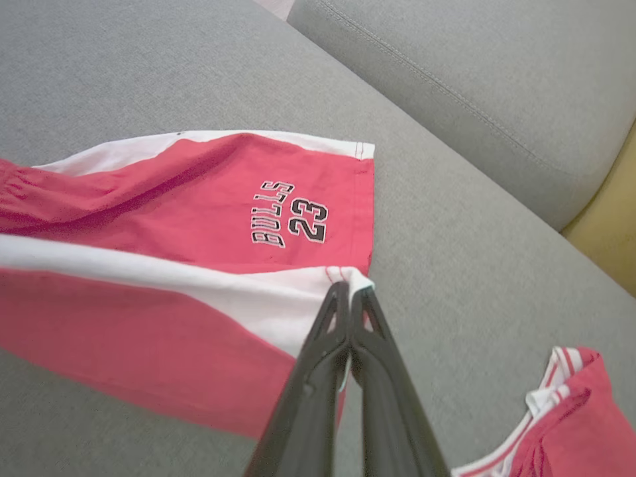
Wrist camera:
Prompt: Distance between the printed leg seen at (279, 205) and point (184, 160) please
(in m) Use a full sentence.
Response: A string stretched from the printed leg seen at (279, 205) to point (184, 160) would measure 0.081m.

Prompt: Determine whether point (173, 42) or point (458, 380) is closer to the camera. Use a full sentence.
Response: Measured from the camera, the closer of point (173, 42) and point (458, 380) is point (458, 380).

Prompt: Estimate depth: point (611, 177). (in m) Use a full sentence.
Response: Along the camera's viewing axis, point (611, 177) is 0.452m out.

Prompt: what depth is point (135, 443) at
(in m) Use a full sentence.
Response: The depth of point (135, 443) is 0.209m.

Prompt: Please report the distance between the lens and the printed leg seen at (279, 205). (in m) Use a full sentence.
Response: The camera sees the printed leg seen at (279, 205) at a depth of 0.276m.

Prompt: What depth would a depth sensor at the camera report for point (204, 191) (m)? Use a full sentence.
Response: Point (204, 191) appears at a camera distance of 0.276m.

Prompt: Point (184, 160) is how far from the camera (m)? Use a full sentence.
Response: Point (184, 160) sits 0.272m from the camera.

